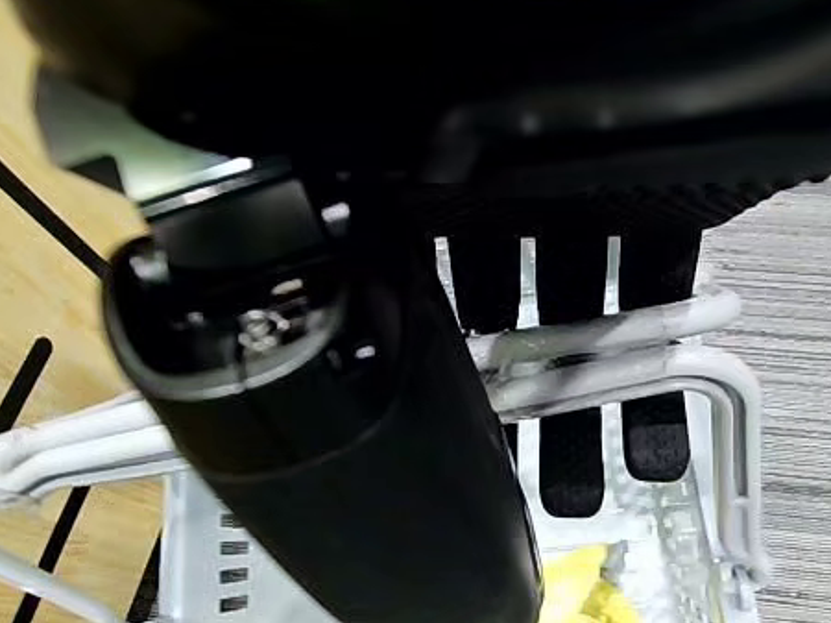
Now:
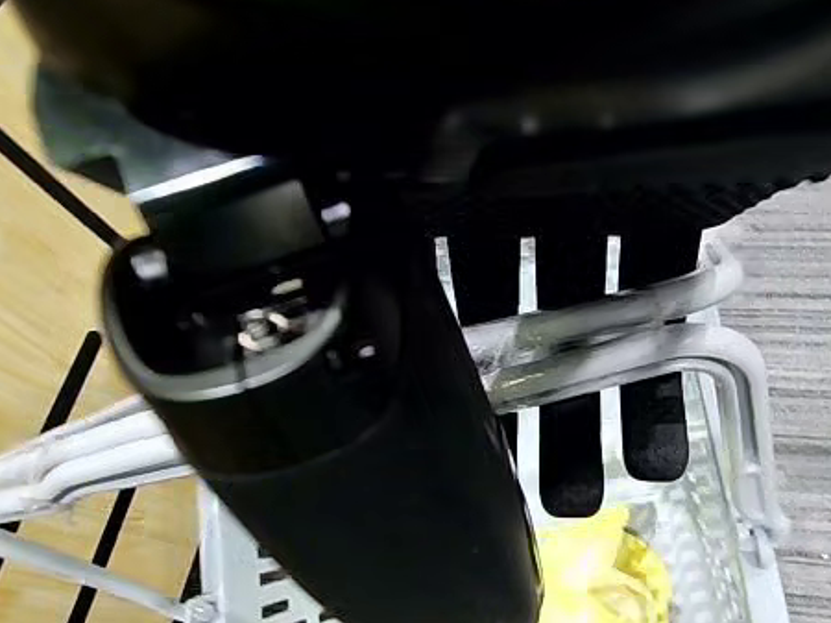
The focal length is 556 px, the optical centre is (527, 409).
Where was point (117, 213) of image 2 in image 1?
[79, 217]
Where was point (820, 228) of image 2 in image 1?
[788, 271]
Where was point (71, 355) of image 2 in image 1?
[18, 366]
